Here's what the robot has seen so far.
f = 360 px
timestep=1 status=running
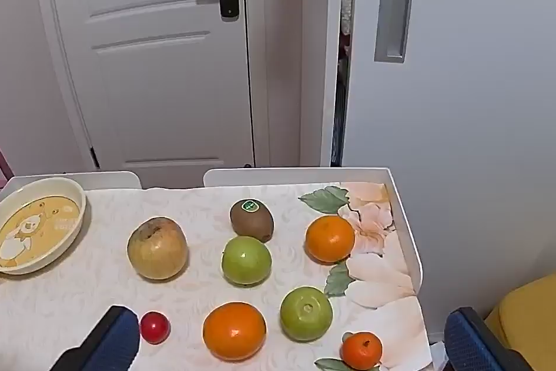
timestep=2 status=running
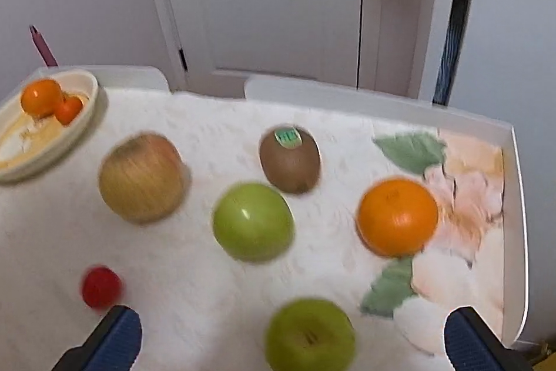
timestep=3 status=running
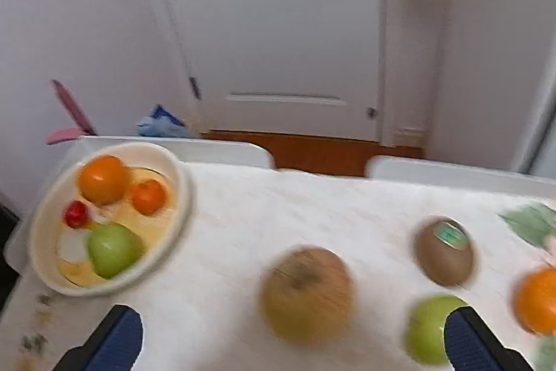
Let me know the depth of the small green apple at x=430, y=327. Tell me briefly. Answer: Looks like 0.220 metres.
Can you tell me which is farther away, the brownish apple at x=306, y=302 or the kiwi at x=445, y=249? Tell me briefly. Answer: Looks like the kiwi.
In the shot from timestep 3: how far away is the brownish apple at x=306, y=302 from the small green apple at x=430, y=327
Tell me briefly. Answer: Just about 0.086 metres.
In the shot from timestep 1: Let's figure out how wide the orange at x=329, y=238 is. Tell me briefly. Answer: Around 0.058 metres across.
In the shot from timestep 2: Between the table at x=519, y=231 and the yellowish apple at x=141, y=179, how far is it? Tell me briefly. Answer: approx 0.276 metres
